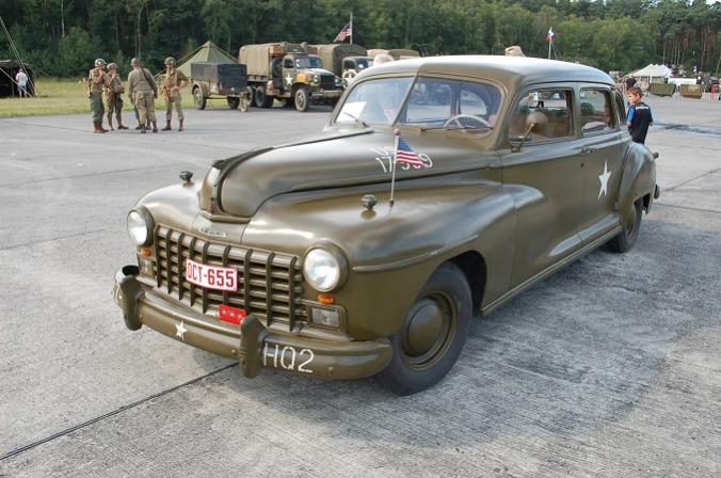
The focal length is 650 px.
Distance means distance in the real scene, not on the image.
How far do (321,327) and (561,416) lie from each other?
1.27 meters

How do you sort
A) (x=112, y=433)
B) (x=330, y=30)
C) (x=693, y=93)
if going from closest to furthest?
1. (x=112, y=433)
2. (x=693, y=93)
3. (x=330, y=30)

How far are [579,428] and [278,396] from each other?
150 cm

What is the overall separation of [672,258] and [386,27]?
7200 centimetres

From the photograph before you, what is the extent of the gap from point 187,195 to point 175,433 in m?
1.35

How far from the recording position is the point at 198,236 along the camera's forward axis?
329 centimetres

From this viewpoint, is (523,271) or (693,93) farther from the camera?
(693,93)

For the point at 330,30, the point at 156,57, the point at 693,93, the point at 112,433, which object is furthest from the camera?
the point at 330,30

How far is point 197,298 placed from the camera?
10.9 feet

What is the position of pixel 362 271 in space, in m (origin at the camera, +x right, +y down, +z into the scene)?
(0.01, 0.14, 2.87)

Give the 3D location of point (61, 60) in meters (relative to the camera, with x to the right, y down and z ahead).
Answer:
(-21.98, -13.13, 47.72)

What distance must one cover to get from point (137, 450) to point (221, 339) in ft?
1.97

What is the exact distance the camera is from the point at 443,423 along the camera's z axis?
312cm

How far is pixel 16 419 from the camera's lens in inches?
123

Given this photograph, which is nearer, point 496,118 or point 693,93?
point 496,118

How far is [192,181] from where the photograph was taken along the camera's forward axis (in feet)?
13.1

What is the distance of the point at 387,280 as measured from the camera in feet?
9.63

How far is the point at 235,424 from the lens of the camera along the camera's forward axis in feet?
10.2

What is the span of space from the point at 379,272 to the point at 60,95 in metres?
31.8

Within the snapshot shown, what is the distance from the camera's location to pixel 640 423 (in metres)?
3.14

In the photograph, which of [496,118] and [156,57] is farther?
[156,57]

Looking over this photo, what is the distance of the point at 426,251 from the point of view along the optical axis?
3.09 metres

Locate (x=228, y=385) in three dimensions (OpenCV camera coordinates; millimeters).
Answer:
(-707, 788, 3488)
